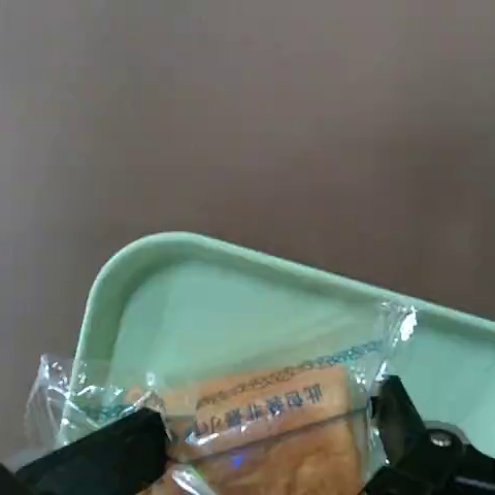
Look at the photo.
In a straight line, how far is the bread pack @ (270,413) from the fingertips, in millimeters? about 23 mm
